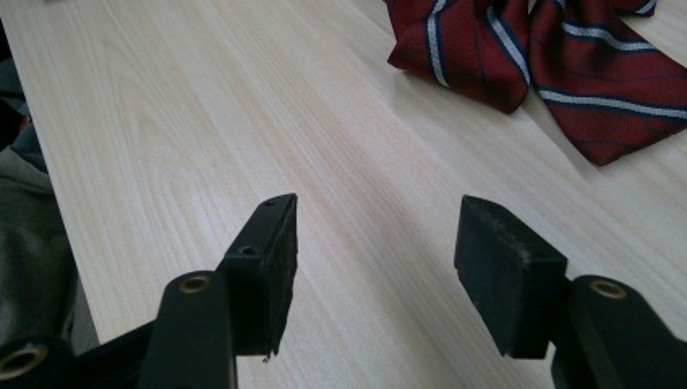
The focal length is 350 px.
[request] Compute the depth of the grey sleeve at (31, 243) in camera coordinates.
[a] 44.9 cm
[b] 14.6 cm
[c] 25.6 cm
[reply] c
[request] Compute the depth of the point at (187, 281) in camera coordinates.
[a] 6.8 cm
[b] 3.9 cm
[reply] a
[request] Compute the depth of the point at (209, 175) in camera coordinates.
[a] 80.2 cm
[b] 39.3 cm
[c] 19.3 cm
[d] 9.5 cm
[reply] c
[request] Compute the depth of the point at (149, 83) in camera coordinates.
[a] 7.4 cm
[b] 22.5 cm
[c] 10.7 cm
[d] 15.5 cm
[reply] b
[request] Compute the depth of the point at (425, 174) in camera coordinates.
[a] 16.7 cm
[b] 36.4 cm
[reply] a
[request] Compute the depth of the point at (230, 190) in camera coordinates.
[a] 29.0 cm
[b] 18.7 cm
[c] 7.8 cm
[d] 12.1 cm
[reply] b
